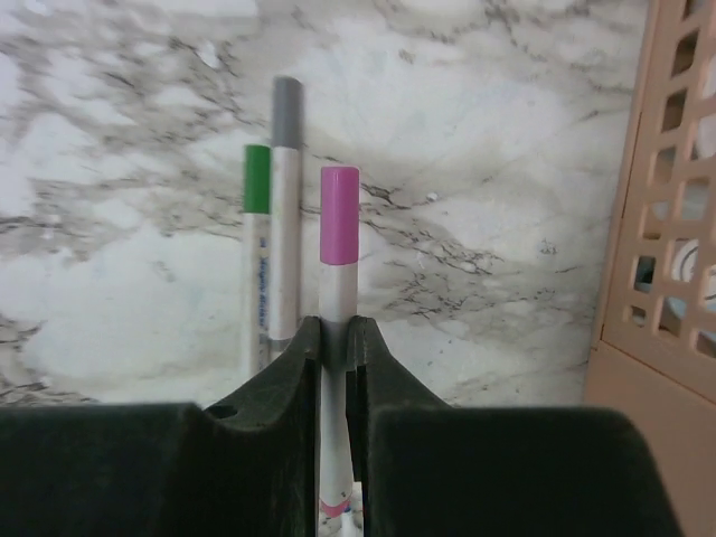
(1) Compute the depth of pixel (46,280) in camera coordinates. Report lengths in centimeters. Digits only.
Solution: 21.9
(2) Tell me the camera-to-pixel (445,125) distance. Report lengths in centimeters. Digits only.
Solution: 19.6
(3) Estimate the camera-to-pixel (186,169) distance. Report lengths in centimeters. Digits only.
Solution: 20.7
